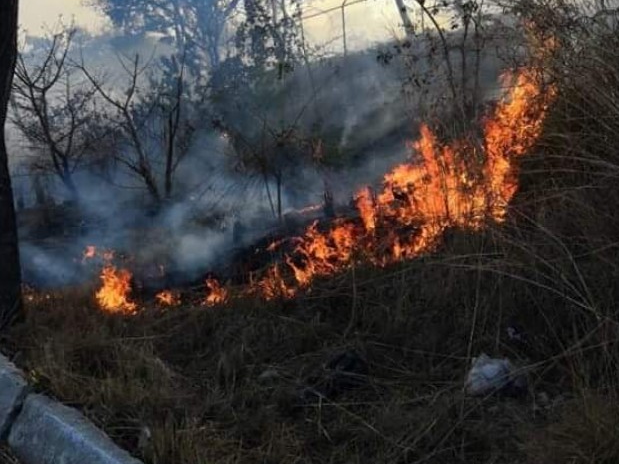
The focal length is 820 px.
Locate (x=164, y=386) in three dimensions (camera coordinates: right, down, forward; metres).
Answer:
(-0.68, 0.72, 3.84)

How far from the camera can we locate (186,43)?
13.6m

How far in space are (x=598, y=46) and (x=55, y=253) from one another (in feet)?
19.1

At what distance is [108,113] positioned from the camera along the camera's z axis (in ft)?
37.5

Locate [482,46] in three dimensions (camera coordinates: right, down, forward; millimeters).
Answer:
(1157, -1241, 5500)

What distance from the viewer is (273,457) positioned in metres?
3.16

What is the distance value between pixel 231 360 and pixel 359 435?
1.07 m

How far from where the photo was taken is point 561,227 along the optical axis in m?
3.85

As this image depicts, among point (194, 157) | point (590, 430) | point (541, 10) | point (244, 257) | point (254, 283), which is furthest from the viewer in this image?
point (194, 157)

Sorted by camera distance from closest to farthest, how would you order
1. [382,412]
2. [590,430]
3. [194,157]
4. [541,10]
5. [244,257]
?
[590,430], [382,412], [541,10], [244,257], [194,157]

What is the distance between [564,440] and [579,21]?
2100 mm

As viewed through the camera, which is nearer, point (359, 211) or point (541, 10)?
point (541, 10)

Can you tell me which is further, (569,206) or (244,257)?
(244,257)

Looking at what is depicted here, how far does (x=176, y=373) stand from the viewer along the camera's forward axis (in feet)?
13.8

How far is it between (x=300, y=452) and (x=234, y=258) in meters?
3.34

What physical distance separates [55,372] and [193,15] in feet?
35.4

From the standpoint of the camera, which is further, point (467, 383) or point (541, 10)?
point (541, 10)

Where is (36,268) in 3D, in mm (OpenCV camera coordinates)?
(-2519, 337, 7571)

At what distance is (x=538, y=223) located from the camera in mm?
3876

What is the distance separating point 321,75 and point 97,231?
8.13m

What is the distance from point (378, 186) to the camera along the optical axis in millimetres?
8096

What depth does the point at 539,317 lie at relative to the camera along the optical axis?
3.74 meters

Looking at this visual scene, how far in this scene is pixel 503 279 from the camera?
3.96 metres
